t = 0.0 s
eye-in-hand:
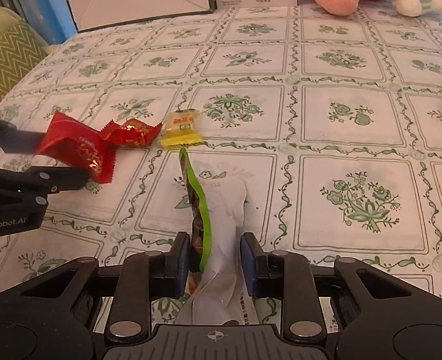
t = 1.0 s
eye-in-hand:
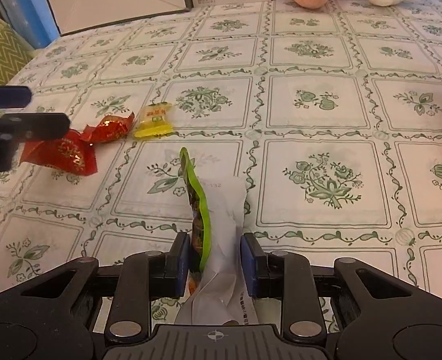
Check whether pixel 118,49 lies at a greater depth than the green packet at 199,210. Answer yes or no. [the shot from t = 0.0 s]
yes
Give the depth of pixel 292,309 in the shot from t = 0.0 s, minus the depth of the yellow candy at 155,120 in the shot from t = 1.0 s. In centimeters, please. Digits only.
-18.3
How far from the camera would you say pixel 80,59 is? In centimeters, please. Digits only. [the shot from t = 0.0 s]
40.2
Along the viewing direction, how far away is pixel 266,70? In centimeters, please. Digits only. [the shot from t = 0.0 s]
29.3
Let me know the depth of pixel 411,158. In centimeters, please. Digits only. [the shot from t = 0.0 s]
19.4
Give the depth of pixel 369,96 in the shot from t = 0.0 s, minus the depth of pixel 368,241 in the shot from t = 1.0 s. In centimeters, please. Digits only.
8.3
